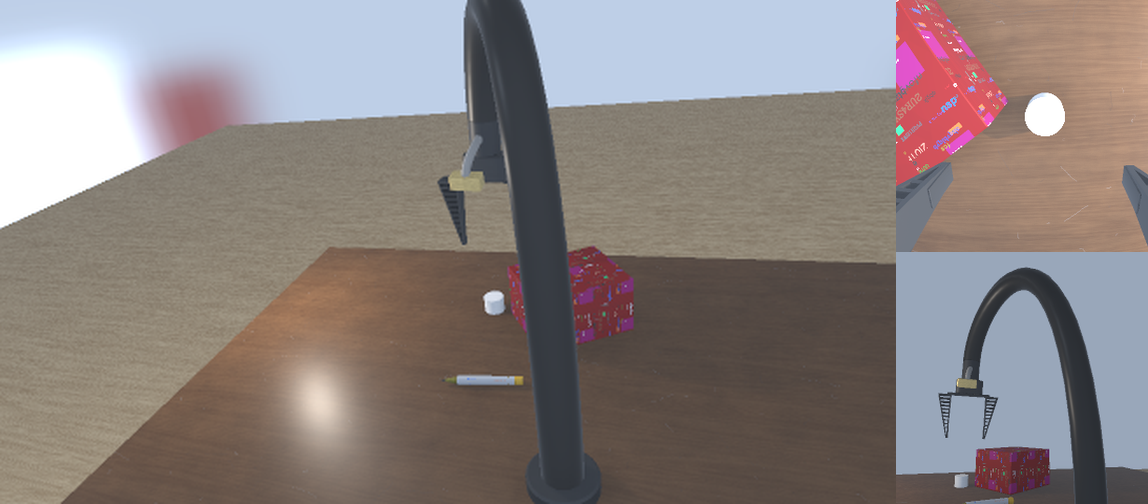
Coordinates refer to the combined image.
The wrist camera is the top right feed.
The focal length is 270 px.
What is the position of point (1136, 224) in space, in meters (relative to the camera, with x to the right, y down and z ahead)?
(0.137, 0.122, 0.293)

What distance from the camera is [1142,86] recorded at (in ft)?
0.821

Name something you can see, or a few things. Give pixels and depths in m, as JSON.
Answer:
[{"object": "cylinder", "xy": [1044, 114], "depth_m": 0.238}]

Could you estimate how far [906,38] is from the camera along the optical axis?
161mm

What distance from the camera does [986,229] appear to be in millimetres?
310

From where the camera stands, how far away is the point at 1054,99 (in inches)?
9.21

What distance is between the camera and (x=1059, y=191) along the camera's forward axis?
0.945 feet

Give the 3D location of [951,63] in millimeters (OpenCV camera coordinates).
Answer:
(-50, -44, 182)

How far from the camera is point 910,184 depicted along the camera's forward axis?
0.123m

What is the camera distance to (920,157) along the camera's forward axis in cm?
18.2

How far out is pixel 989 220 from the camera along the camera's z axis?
306 mm
